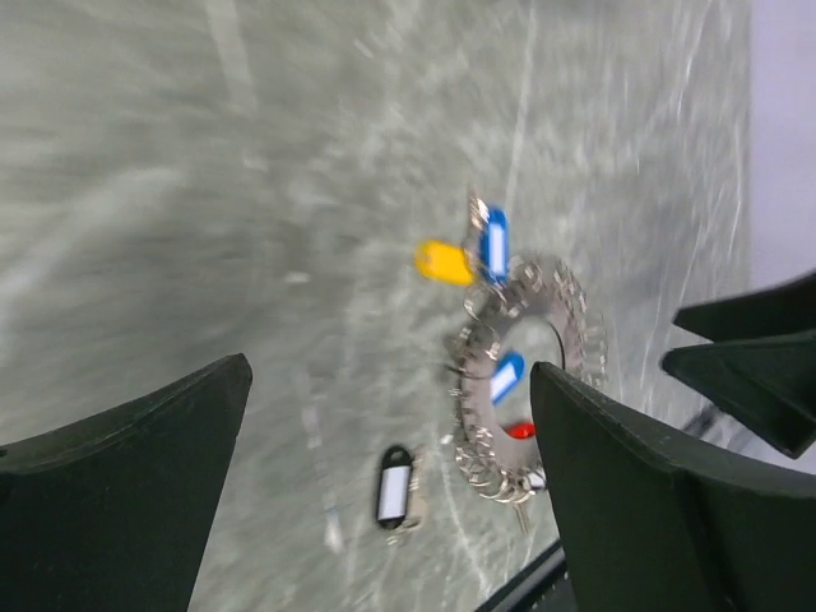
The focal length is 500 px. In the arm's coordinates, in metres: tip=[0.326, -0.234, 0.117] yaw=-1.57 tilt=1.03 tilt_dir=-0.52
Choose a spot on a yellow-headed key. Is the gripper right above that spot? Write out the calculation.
Yellow-headed key: at (440, 262)
Where the gripper would land: (252, 338)
Offset right in the picture ≈ 0.110 m
Offset up in the picture ≈ 0.040 m
Picture right, in the arm's axes = (cos(yaw), sin(yaw)) = (cos(-1.57), sin(-1.57)) = (0.001, -1.000)
Picture up, in the arm's axes = (-sin(yaw), cos(yaw)) = (1.000, 0.001)
Move = offset right · picture right + offset up · picture up = 0.110 · (0.001, -1.000) + 0.040 · (1.000, 0.001) = (0.040, -0.110) m
Target = tip + move = (0.326, -0.234) + (0.040, -0.110) = (0.366, -0.344) m
Distance to move = √(0.040² + (-0.110)²) = 0.117 m
Lined up (within 0.02 m)? 0.117 ≥ 0.02, so no
